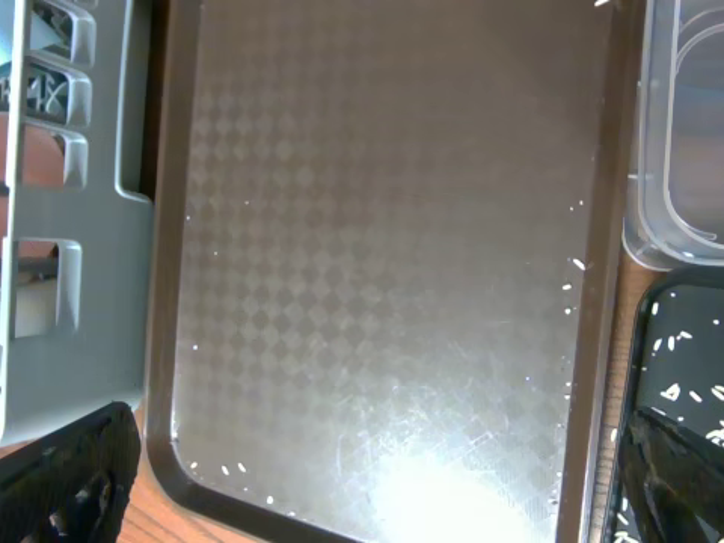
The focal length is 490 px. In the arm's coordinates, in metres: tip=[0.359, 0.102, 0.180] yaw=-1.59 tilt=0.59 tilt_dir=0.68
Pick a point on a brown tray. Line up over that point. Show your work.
Brown tray: at (395, 133)
Spot straight below the gripper: (509, 338)
Error right in the image ≈ -0.066 m
Error up in the image ≈ 0.118 m
Image right, in the arm's axes = (cos(yaw), sin(yaw)) = (cos(-1.59), sin(-1.59)) = (-0.019, -1.000)
Image up, in the arm's axes = (-sin(yaw), cos(yaw)) = (1.000, -0.019)
Move = error right × image right + error up × image up = -0.066 × (-0.019, -1.000) + 0.118 × (1.000, -0.019) = (0.119, 0.064) m
Target = tip + move = (0.359, 0.102) + (0.119, 0.064) = (0.478, 0.166) m
Distance to move = √(0.119² + 0.064²) = 0.135 m
Lined up before moving (within 0.02 m)? 0.135 ≥ 0.02, so no
